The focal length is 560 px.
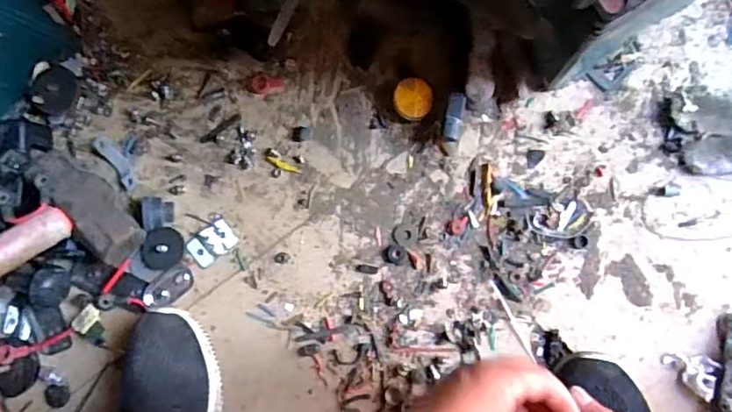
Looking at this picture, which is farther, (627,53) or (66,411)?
(66,411)

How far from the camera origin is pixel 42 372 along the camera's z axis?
1.761 ft

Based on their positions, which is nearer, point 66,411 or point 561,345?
point 561,345

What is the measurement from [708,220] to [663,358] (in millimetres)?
121

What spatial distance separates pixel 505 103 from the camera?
48.5 centimetres

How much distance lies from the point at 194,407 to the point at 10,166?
0.259 meters

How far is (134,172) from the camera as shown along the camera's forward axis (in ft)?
1.733

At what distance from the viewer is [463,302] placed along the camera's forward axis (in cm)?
48.9

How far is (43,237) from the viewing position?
18.55 inches

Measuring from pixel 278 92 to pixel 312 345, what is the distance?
23.4 centimetres

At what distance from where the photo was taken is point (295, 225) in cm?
51.2

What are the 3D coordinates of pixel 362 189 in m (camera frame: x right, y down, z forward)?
(-0.004, -0.015, 0.505)

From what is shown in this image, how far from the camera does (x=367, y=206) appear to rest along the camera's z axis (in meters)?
0.503

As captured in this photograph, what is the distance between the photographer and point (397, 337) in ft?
1.627

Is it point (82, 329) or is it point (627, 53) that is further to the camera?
point (82, 329)

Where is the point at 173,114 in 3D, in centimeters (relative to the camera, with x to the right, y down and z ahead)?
(-18.3, -8.7, 52.8)

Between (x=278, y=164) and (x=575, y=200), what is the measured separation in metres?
0.264

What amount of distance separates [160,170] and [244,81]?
0.117 m

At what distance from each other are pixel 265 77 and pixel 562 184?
0.929 feet

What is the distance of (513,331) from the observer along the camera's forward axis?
0.481 meters

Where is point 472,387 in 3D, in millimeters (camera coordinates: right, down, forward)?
(65, 110, 339)
